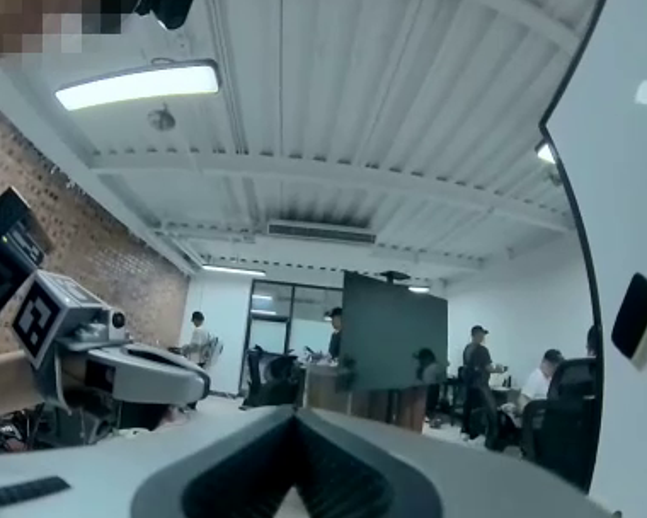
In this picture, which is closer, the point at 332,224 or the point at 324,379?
the point at 324,379

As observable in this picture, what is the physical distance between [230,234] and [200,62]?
2.825 meters

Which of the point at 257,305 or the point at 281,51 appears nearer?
the point at 281,51

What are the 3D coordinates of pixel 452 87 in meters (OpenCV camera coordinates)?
(0.951, -1.239, 1.605)

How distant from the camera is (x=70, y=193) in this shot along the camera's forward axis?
187.2 cm

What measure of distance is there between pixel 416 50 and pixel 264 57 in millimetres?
990

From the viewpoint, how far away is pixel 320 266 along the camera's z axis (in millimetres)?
4789

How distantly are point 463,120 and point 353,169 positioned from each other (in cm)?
109.8

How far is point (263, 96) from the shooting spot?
1768mm

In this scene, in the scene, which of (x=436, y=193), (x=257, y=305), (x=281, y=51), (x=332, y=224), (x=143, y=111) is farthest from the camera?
(x=257, y=305)

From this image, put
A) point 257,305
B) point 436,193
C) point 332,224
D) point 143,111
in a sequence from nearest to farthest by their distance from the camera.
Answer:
point 143,111 → point 436,193 → point 332,224 → point 257,305

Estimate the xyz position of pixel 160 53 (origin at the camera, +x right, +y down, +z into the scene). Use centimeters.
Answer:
(-108.0, -145.0, 130.3)

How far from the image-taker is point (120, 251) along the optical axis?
2826 millimetres

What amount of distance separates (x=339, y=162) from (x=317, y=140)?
36.6cm

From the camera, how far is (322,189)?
2945 millimetres

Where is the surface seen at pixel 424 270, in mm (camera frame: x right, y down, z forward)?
(1949, 202, 4814)

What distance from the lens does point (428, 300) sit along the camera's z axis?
2.047 meters

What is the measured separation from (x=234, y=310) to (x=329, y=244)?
7.335 feet

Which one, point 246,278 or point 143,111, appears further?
point 246,278

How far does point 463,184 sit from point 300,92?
1986mm

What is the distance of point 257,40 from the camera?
1.337 meters

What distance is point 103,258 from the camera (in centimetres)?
248.7

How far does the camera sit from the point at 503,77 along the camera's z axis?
4.711ft
